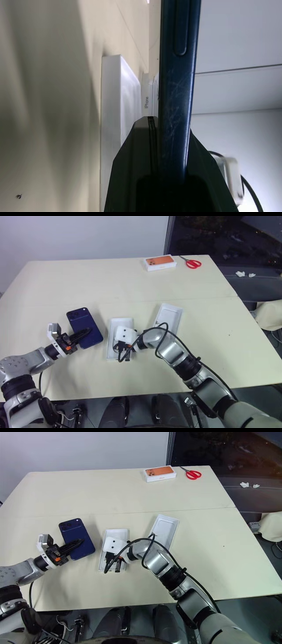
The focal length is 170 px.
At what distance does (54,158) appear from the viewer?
11.9 cm

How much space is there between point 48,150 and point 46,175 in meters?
0.016

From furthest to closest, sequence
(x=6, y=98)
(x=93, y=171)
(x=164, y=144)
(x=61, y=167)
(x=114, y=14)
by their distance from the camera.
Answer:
(x=114, y=14) > (x=93, y=171) > (x=61, y=167) > (x=6, y=98) > (x=164, y=144)

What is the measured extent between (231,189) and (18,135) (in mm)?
187

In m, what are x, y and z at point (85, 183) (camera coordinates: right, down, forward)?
(-0.051, 0.071, 0.157)

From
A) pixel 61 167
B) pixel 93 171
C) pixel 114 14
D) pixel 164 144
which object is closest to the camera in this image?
pixel 164 144

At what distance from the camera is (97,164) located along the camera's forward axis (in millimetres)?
185

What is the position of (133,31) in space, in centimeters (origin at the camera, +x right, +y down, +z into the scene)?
(-1.8, -17.1, 39.9)

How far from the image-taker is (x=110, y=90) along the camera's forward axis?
0.202 meters

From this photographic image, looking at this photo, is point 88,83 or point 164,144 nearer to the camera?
point 164,144

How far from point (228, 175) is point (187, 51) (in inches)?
6.52

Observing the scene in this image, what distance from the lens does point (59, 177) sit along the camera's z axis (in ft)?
0.402

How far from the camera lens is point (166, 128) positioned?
0.188ft

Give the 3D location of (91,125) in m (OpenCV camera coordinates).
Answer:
(-0.051, 0.020, 0.177)

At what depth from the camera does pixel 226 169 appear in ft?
0.582

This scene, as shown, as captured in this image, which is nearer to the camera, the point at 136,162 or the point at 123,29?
the point at 136,162

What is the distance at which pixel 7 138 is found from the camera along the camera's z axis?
0.282 ft

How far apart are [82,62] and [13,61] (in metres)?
0.081

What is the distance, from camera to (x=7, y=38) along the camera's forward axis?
0.089 metres

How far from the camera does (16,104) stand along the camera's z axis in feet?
0.303

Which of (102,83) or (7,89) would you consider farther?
(102,83)

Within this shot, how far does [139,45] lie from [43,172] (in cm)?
42.6
